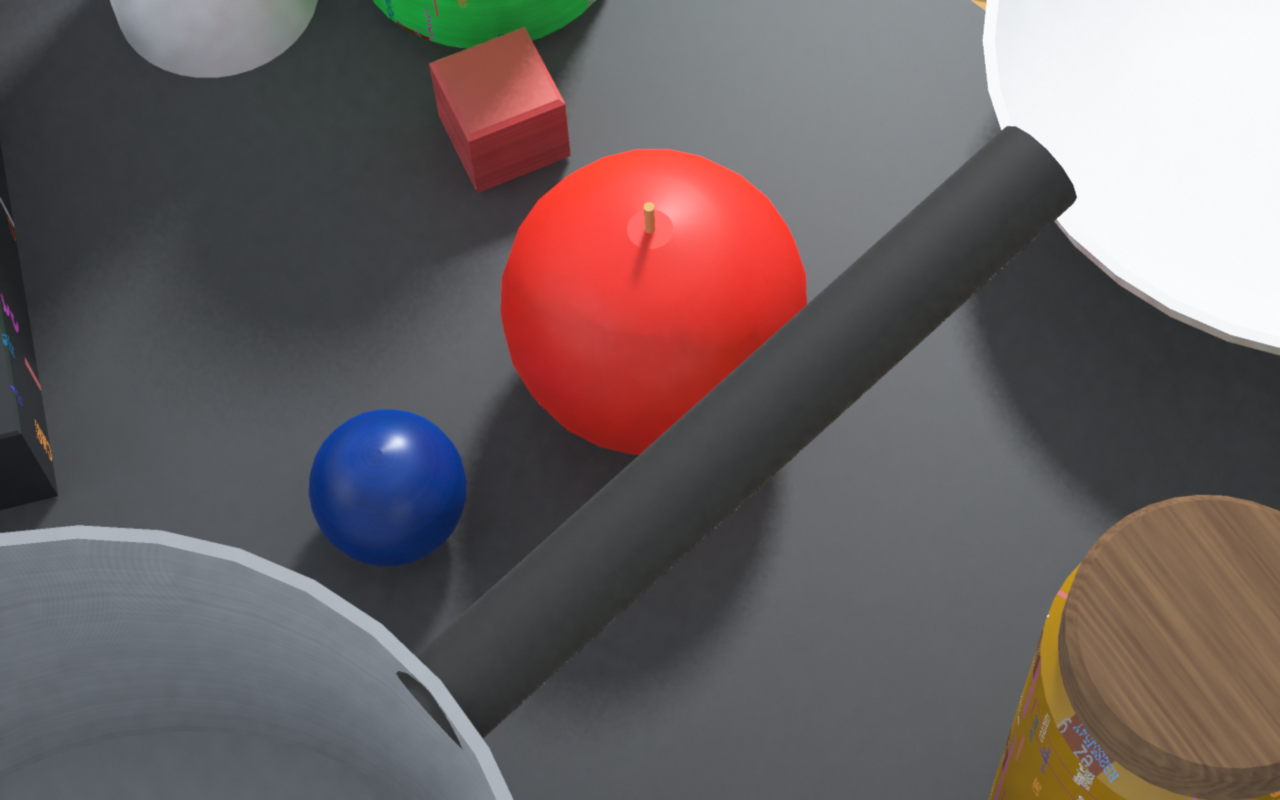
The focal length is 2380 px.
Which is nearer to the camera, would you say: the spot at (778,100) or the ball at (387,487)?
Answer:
ball at (387,487)
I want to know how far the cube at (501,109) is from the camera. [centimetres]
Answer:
64.3
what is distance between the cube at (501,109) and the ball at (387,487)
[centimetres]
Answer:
12.0
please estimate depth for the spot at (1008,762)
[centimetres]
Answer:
51.7
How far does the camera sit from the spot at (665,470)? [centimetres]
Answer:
48.4
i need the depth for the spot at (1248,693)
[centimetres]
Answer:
43.9
